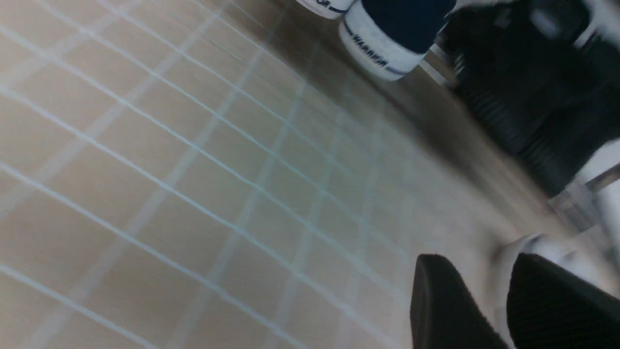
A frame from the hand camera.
Query: What's the depth of the surface at x=223, y=134 in this frame? (Unit: cm) Answer in a sentence.
Result: Its depth is about 28.4 cm.
Query: What's the depth of the surface at x=329, y=88 in this frame? (Unit: cm) Answer in a sentence.
Result: Its depth is about 42.2 cm.
Query: What's the depth of the surface at x=329, y=306 in this frame? (Unit: cm) Answer in a sentence.
Result: Its depth is about 26.5 cm.
